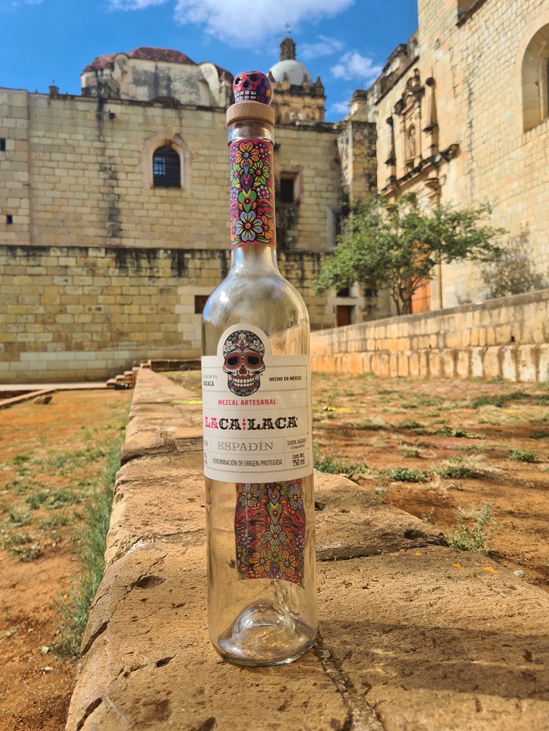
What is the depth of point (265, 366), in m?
0.325
